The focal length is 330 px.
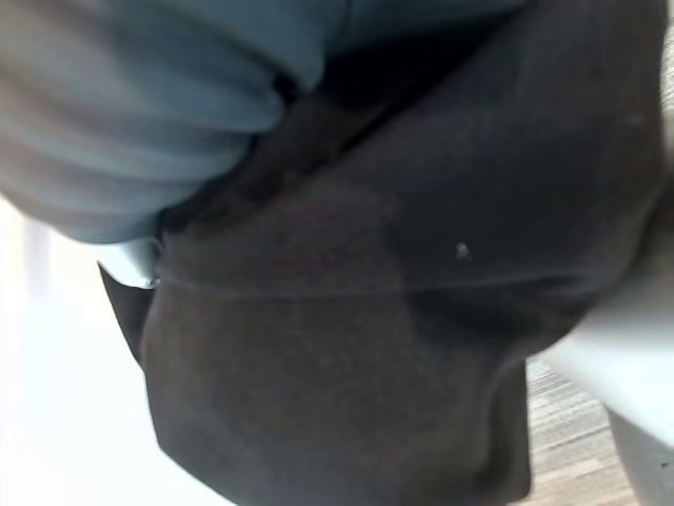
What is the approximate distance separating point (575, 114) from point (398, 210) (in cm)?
3.8

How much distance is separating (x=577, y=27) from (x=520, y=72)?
0.012 metres

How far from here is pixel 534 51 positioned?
0.203ft

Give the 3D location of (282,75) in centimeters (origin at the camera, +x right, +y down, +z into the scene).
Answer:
(-0.7, -3.6, 6.2)

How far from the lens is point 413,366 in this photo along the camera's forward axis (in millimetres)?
71

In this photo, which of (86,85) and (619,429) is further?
(619,429)

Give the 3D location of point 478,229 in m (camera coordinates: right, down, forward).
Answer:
(0.033, -0.008, 0.069)

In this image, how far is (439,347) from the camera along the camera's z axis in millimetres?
70

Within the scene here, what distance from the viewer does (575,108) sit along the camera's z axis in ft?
0.210

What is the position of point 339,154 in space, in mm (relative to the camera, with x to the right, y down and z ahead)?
(4, -24, 71)

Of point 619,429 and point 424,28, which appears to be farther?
point 619,429

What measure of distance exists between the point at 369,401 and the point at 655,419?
0.244ft

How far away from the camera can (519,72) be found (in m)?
0.063

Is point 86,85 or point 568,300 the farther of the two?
point 568,300

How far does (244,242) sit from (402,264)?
1.37 inches

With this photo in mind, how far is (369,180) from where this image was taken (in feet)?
0.231

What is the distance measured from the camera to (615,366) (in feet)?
0.265

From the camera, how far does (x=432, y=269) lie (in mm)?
71

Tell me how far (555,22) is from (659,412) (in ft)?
0.303

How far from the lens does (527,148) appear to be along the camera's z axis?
0.066 metres

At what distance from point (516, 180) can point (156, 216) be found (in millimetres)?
80
